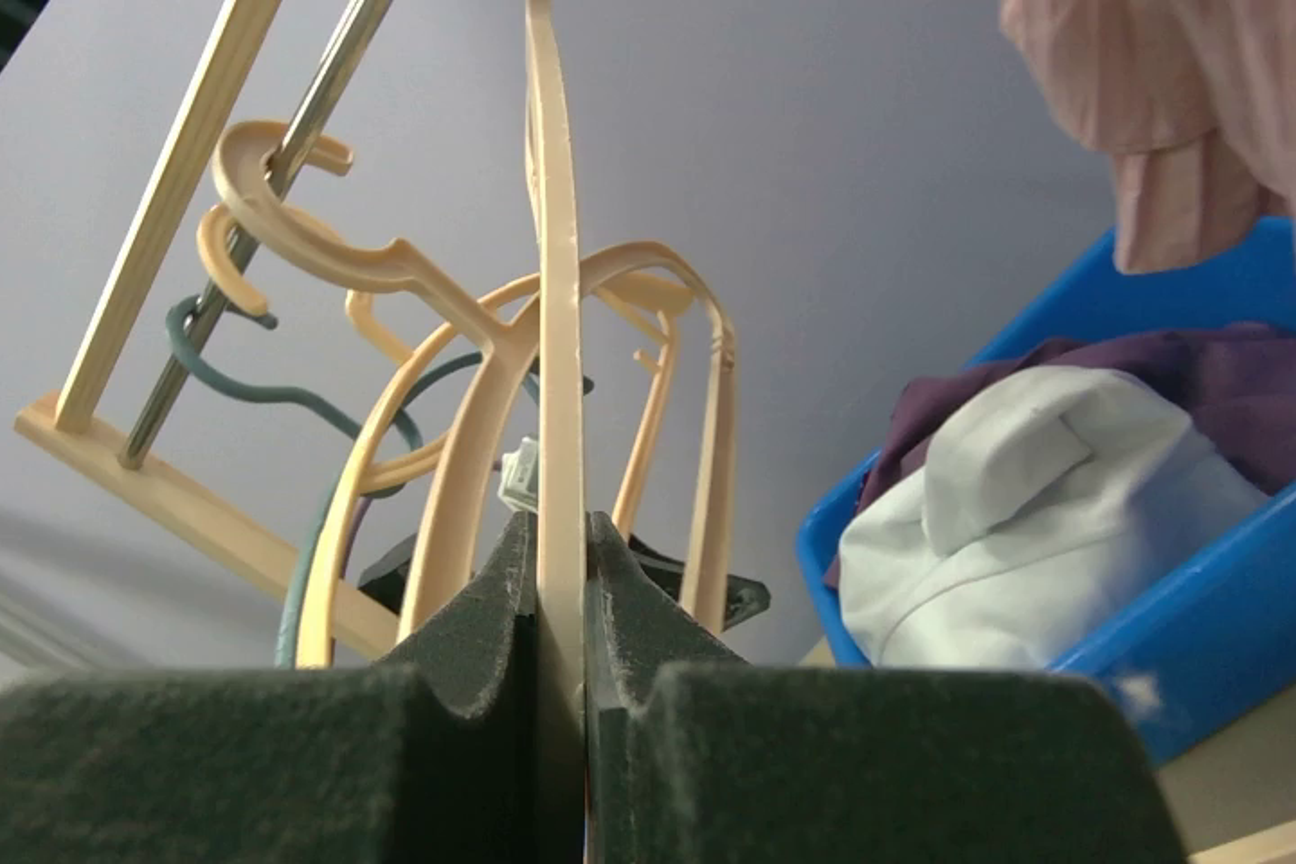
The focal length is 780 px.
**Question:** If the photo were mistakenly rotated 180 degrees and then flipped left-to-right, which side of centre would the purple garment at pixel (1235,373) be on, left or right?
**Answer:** right

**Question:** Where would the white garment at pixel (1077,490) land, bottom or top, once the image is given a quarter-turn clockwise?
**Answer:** bottom

